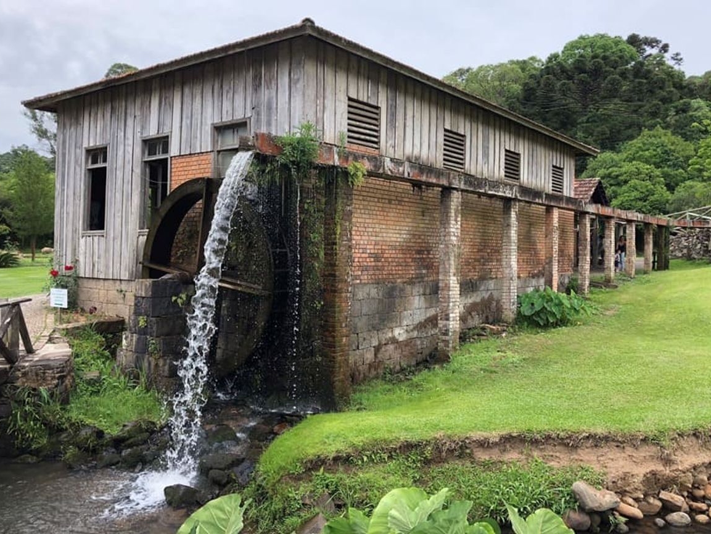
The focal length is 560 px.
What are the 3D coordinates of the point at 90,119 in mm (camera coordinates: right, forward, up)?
(-4776, 10013, 2655)

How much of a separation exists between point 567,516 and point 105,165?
9.05 m

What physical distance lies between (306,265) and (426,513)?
5.27m

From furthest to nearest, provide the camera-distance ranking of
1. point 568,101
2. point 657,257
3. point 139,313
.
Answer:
point 568,101 > point 657,257 > point 139,313

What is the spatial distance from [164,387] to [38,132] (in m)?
28.5

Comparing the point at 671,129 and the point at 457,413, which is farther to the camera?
the point at 671,129

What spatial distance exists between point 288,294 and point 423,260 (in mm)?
2467

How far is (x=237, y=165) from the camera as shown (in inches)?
245

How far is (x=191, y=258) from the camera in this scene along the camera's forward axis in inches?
342

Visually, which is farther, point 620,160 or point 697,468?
point 620,160

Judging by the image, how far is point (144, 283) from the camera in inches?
281

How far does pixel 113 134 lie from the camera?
964cm

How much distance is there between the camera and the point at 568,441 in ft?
15.7

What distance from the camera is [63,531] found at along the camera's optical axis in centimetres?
437

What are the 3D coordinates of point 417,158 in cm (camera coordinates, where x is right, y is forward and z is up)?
(98, 882, 172)

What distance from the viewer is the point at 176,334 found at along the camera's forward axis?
730 cm

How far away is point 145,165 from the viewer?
926cm

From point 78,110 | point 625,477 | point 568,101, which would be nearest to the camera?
point 625,477

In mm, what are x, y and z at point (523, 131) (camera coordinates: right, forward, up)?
(3535, 11693, 2860)

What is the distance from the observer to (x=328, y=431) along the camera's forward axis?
507 cm

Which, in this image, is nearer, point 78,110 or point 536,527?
point 536,527

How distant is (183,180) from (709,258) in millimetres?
19733

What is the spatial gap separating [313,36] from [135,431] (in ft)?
16.6
